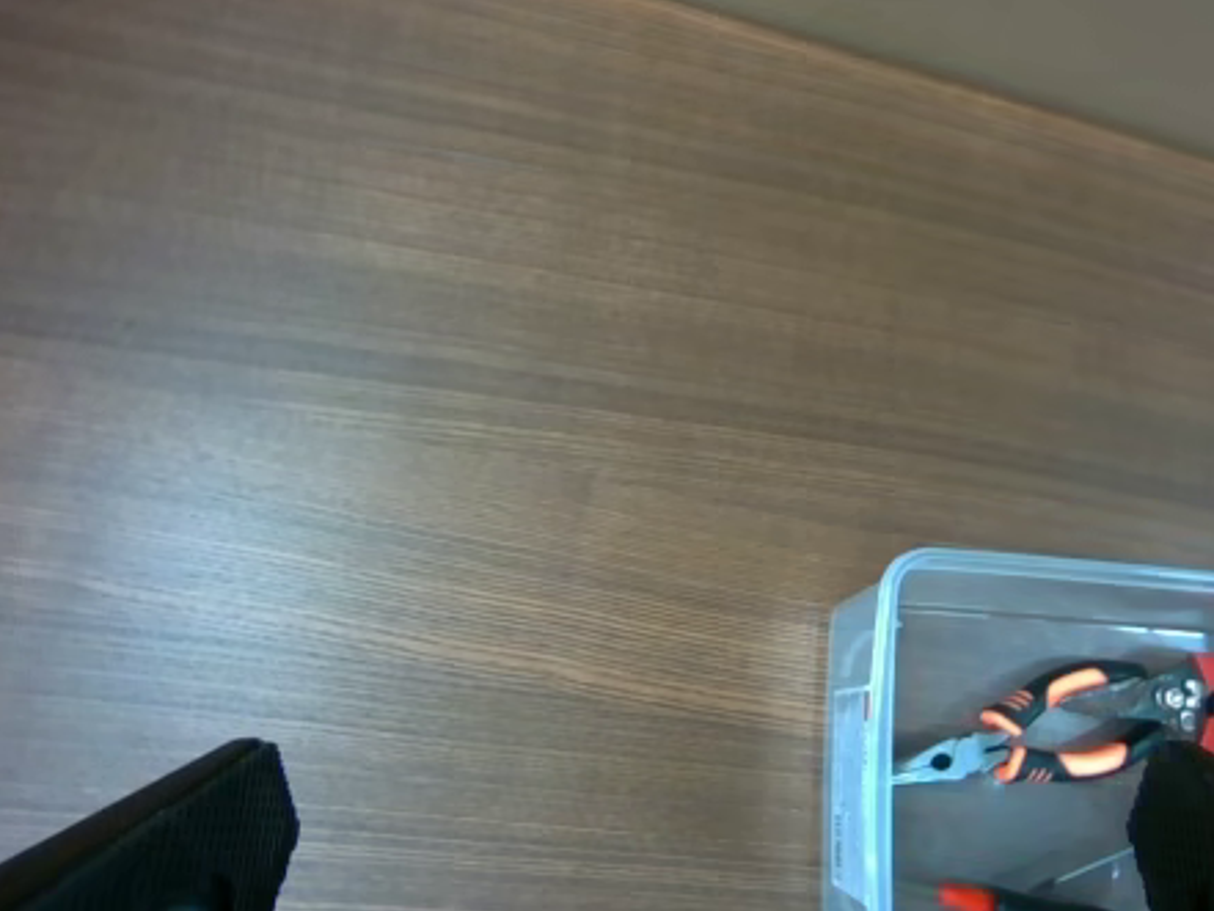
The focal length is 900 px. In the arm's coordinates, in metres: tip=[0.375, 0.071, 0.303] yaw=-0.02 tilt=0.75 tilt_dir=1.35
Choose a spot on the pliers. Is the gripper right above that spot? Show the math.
Pliers: at (1174, 703)
Spot straight below the gripper: (586, 731)
Gap right in the picture ≈ 0.284 m
Gap up in the picture ≈ 0.015 m
Picture right, in the arm's axes = (cos(yaw), sin(yaw)) = (cos(-0.02), sin(-0.02)) = (1.000, -0.020)
Picture up, in the arm's axes = (-sin(yaw), cos(yaw)) = (0.020, 1.000)
Move = gap right × picture right + gap up × picture up = 0.284 × (1.000, -0.020) + 0.015 × (0.020, 1.000) = (0.284, 0.009) m
New position = tip + move = (0.375, 0.071) + (0.284, 0.009) = (0.659, 0.080) m
Length of the move = √(0.284² + 0.009²) = 0.284 m
Lined up (within 0.02 m)? 0.284 ≥ 0.02, so no
